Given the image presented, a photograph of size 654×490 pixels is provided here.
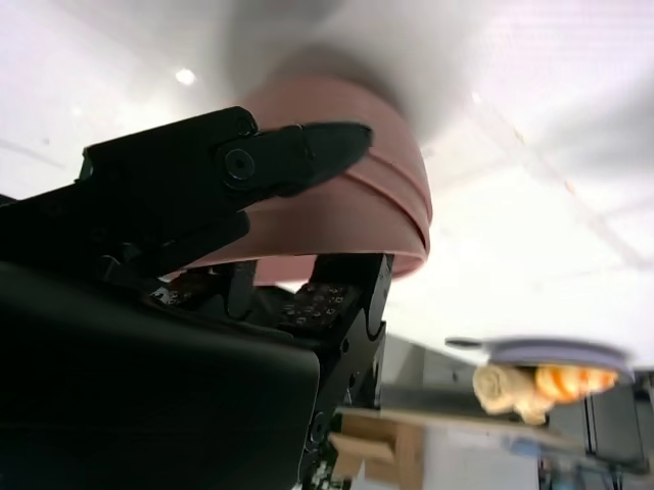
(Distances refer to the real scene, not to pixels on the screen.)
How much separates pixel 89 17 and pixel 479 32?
18.1cm

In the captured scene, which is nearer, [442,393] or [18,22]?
[18,22]

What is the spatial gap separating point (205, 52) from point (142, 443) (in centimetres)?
19.3

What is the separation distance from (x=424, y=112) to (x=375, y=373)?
0.939 m

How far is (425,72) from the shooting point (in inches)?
7.63

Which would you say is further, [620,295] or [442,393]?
[442,393]

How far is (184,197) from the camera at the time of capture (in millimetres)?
81

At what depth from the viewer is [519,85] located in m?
0.190

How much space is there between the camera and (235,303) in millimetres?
127

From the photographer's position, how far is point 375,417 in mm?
2033

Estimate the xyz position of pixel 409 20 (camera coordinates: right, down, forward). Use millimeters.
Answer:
(34, -97, 170)

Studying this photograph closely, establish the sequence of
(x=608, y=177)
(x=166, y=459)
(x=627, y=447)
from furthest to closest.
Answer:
(x=627, y=447), (x=608, y=177), (x=166, y=459)

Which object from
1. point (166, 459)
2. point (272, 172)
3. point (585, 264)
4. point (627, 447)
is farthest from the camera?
point (627, 447)

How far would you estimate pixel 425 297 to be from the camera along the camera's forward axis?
0.484 meters

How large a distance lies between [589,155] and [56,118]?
333mm

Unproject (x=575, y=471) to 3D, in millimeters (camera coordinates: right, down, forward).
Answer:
(1189, 1083, 1923)

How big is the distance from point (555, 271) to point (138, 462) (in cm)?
37.3

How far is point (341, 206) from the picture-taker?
0.417ft

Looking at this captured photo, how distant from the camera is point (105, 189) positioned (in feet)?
0.239

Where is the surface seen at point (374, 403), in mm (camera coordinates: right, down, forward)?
(115, 402, 1033)

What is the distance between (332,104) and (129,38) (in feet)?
0.401

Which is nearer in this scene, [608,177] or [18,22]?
[18,22]

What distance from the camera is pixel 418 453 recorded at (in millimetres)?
1996
